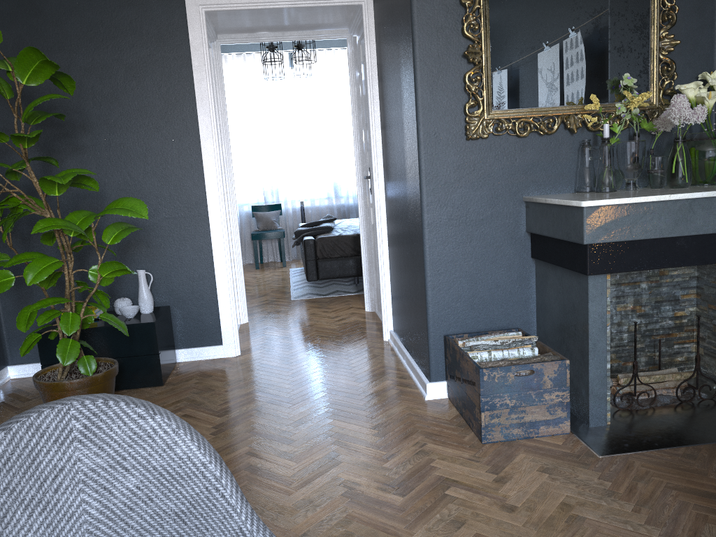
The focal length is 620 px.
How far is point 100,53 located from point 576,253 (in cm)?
300

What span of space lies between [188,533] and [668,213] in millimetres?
2218

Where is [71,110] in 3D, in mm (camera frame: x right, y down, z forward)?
(-1745, -1021, 3778)

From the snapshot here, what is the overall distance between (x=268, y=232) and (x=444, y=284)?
16.9ft

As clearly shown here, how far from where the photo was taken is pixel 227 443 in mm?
2746

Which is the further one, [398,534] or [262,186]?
[262,186]

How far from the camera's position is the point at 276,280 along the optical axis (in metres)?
7.06

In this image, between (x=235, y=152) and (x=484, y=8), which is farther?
(x=235, y=152)

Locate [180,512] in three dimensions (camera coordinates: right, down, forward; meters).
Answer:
(-0.29, 0.38, 1.00)

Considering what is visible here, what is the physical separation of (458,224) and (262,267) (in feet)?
17.8

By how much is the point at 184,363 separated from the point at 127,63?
1.89 meters

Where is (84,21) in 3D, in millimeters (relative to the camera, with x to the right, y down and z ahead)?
(-1636, -1536, 3705)

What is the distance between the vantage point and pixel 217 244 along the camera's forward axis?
3968 millimetres

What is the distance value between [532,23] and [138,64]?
2335 mm

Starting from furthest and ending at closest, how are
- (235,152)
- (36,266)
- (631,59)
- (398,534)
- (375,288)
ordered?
(235,152) > (375,288) > (631,59) > (36,266) > (398,534)

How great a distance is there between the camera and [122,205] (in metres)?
2.69

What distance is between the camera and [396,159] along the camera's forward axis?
3.53m

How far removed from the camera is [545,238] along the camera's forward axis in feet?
9.46

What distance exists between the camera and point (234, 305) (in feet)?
13.4

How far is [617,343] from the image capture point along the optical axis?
10.3 feet

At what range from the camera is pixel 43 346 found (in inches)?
136

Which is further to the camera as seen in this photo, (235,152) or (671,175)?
(235,152)

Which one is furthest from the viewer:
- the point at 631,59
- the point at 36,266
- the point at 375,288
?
the point at 375,288
